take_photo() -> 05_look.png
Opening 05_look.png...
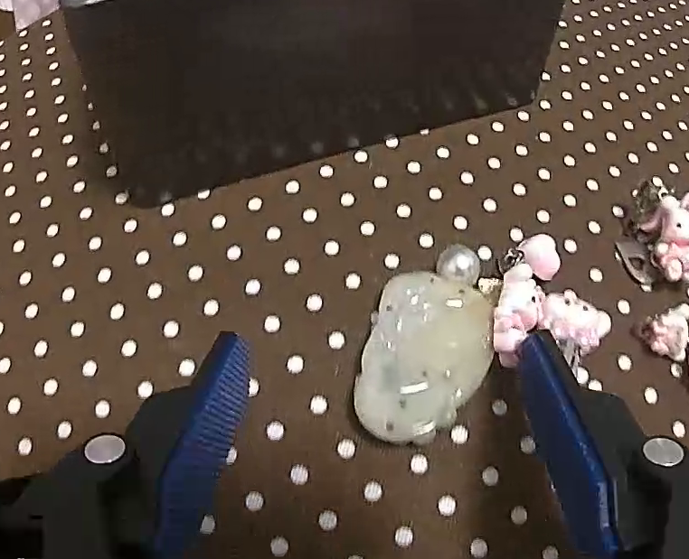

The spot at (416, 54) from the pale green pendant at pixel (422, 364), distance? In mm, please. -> Approx. 84 mm
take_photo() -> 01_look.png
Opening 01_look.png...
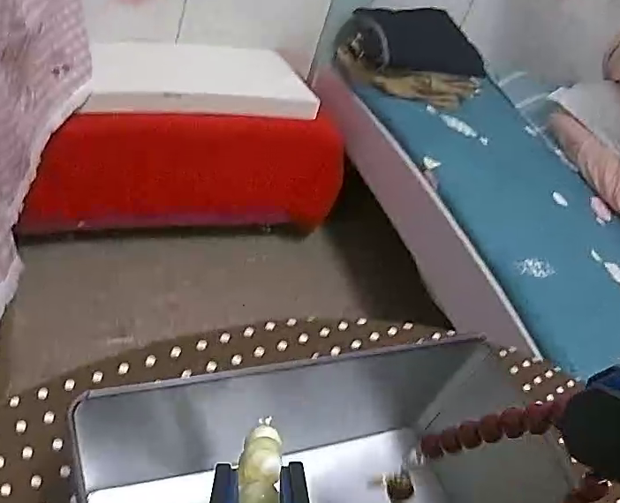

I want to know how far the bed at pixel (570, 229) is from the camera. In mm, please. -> Approx. 1104 mm
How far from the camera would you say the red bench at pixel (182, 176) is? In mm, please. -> Approx. 1181 mm
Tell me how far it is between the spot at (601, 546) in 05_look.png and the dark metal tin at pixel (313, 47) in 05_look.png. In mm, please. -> Approx. 124 mm
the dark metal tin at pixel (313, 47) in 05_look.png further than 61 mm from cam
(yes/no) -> Yes
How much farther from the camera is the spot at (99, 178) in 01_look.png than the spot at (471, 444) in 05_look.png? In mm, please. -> 971 mm
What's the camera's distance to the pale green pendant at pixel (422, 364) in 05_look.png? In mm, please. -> Approx. 126 mm
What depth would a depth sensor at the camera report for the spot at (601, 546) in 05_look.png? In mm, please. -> Approx. 66 mm
